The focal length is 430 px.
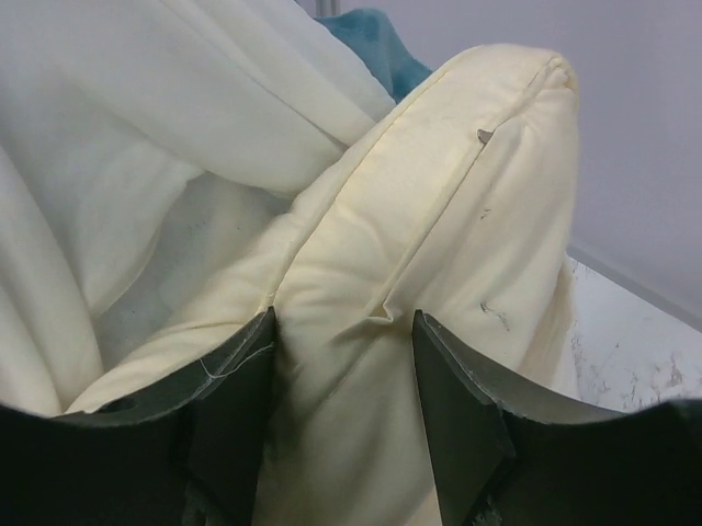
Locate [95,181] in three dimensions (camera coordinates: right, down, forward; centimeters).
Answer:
(-9.2, -3.0, 15.5)

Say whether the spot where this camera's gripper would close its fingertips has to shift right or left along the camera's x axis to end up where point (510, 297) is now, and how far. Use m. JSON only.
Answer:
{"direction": "right", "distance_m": 0.060}

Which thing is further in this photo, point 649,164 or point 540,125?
point 649,164

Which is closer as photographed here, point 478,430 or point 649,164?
point 478,430

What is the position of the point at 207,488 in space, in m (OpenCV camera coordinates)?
(-0.026, 0.041, 0.078)

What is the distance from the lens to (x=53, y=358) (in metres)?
0.143

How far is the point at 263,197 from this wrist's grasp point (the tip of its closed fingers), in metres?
0.067

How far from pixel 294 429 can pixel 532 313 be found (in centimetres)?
9.4

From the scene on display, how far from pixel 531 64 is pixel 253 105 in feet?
0.369

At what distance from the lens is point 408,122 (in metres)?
0.163

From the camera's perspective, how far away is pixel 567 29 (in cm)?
47.9

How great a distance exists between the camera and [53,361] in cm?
14.3

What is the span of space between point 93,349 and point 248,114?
103 mm

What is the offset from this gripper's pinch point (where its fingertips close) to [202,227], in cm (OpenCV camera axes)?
(-5.7, -3.5, 2.3)

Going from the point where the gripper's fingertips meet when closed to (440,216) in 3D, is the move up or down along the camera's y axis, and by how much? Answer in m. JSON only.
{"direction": "up", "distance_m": 0.036}

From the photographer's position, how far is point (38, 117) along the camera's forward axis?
146 millimetres

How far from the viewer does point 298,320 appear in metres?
0.137

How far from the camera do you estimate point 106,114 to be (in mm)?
153

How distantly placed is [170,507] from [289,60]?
0.153 metres

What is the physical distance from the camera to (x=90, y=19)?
144mm

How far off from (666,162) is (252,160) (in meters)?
0.521

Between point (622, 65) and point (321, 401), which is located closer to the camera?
point (321, 401)

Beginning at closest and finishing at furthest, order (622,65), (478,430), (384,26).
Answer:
(478,430) → (384,26) → (622,65)

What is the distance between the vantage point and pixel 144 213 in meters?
0.159

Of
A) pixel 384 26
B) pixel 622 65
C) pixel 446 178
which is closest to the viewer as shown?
pixel 446 178

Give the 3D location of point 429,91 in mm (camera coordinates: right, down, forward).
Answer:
(32, -69, 170)

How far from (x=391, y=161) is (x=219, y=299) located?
0.257ft
